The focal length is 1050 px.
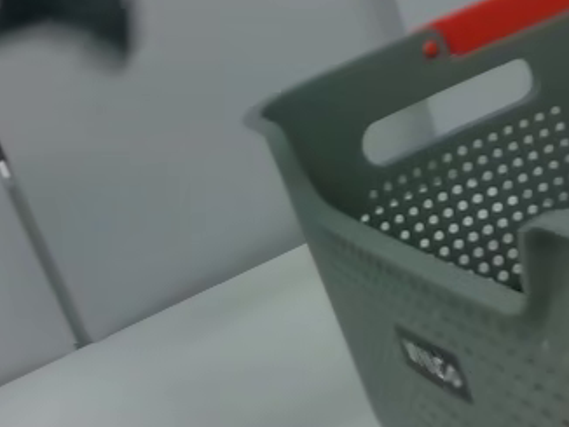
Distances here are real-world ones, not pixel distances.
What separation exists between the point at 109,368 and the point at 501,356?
46.6 cm

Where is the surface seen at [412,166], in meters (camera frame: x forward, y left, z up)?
(0.608, -0.073, 0.027)

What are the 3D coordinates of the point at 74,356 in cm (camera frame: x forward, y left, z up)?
(83.3, 16.7, -11.4)

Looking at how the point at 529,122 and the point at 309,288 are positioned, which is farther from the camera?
the point at 309,288

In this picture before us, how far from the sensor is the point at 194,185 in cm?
85.0

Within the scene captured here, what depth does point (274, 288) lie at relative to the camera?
818mm

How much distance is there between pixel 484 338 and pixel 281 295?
42.5 cm

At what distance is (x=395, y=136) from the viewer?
0.903m

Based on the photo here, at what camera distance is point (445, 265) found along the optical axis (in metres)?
0.384

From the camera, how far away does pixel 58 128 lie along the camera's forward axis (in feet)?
2.635

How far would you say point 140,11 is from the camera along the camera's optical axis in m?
0.798

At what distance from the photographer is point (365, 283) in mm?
477

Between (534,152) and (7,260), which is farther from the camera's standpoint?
(7,260)

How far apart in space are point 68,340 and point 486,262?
0.370 metres

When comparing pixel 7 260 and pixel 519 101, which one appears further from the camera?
pixel 7 260

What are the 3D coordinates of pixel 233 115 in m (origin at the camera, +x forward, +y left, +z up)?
(0.845, 0.041, 0.078)

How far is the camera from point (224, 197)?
86.1 centimetres

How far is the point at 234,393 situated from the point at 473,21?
0.279 m

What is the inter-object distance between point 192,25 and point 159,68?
1.67 inches

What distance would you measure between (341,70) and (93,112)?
0.296m

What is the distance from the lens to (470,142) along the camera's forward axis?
2.025 feet
